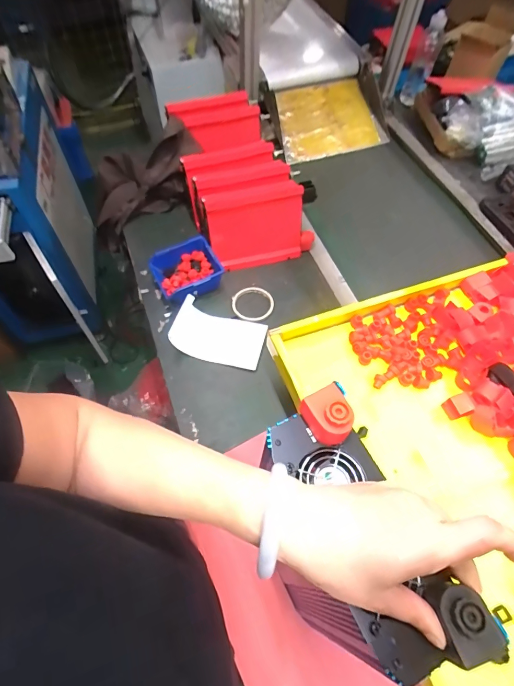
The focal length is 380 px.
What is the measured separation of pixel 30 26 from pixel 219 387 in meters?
1.70

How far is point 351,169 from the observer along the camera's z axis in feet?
3.59

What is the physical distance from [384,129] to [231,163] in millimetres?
540

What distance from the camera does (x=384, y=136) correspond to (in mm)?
1060

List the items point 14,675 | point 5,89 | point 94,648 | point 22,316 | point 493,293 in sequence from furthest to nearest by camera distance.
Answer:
point 22,316 → point 5,89 → point 493,293 → point 94,648 → point 14,675

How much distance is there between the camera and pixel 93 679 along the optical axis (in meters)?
0.18

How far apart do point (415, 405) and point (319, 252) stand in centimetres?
41.8

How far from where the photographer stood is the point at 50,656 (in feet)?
0.56

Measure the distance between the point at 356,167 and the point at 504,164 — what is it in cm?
36.9

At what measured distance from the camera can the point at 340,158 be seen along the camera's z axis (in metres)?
1.07

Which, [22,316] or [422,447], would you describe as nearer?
[422,447]

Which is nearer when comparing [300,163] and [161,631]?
[161,631]

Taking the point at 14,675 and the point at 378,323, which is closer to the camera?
the point at 14,675

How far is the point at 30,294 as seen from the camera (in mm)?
1129

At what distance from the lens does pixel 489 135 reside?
0.97 m

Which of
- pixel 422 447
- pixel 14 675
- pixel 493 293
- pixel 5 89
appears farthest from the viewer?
pixel 5 89

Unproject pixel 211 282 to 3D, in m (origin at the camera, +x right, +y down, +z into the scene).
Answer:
(-0.094, -0.125, 0.786)

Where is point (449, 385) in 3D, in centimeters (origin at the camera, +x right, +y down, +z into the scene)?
(30.6, 6.7, 60.1)

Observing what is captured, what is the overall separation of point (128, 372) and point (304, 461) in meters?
1.35

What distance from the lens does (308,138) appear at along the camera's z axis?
1.05 metres

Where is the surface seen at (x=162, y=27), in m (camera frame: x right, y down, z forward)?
(-0.271, -0.907, 1.089)

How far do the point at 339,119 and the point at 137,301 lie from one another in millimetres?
998

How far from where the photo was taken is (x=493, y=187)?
970 millimetres
